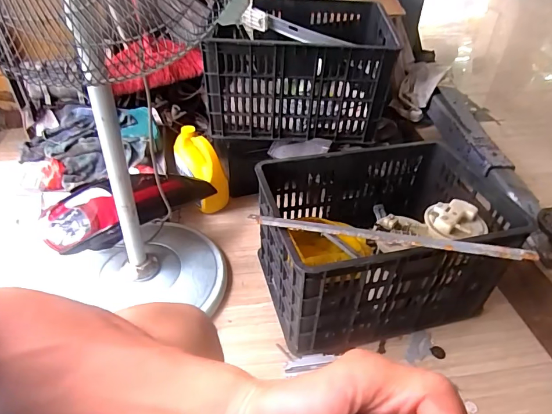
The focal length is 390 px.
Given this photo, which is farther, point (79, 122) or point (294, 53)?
point (79, 122)

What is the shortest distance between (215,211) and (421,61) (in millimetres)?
1203

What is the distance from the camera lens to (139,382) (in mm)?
224

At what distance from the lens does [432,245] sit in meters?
0.629

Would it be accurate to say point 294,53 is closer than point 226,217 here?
Yes

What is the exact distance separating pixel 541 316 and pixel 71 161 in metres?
1.213

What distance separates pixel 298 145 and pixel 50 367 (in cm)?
92.1

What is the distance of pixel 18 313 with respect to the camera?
26.4 cm

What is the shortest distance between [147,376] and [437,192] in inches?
37.97

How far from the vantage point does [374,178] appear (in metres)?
1.033

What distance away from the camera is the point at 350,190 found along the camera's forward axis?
1.025 m

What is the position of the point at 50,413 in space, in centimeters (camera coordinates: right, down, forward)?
(-13.3, 12.2, 23.1)

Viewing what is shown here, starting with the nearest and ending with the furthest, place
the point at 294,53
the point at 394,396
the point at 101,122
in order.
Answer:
the point at 394,396 < the point at 101,122 < the point at 294,53

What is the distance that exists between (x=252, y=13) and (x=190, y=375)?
1.004 metres

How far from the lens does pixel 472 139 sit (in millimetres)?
1357

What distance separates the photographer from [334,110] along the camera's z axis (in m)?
1.059

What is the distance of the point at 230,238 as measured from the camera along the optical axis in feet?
3.547

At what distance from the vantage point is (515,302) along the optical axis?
950mm

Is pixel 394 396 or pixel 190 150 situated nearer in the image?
pixel 394 396

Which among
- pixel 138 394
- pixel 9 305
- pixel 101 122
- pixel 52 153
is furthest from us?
pixel 52 153

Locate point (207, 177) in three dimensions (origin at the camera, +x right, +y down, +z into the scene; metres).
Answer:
(-0.192, -0.084, 1.102)

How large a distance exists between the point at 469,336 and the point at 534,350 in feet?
0.440

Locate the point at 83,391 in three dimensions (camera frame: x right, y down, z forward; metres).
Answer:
(-0.112, 0.108, 0.230)
